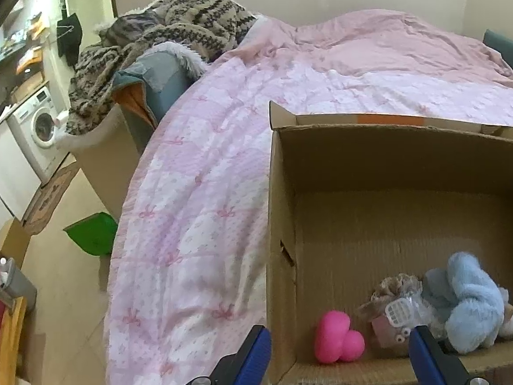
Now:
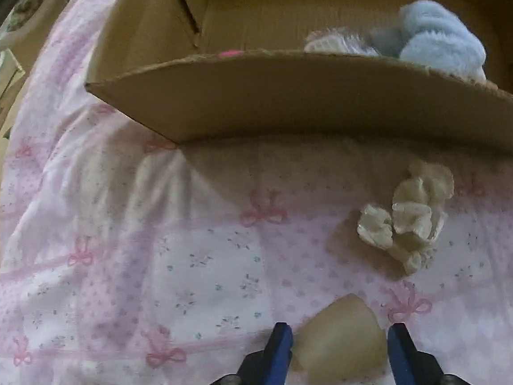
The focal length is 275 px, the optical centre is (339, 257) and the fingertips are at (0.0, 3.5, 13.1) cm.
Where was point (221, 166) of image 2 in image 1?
out of view
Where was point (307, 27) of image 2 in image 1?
[378, 268]
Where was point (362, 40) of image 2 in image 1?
[421, 286]
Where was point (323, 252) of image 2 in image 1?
out of view
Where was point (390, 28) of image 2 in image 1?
[439, 270]
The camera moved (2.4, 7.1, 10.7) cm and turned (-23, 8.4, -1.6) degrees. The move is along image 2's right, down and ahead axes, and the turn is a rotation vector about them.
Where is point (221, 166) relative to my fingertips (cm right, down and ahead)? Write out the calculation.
Match in image 1: out of view, so can't triangulate
Estimated depth: about 13.7 cm
Right of the camera: about -6.6 cm
Down from the camera: about -5.1 cm
From the fingertips = (right, down, depth) - fingertips = (-6.6, -5.1, 13.7) - (0.0, 3.5, 13.1) = (-6.6, -8.6, 0.6) cm
Is that point where the fingertips would close? no
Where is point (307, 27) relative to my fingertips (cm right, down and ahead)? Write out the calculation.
Match in image 1: (378, 268)
Lens distortion: too large to triangulate
Estimated depth: about 14.7 cm
Right of the camera: about -2.4 cm
Down from the camera: about -16.7 cm
From the fingertips = (right, down, depth) - fingertips = (-2.4, -16.7, 14.7) - (0.0, 3.5, 13.1) = (-2.4, -20.2, 1.6) cm
Is that point where the fingertips would close? no
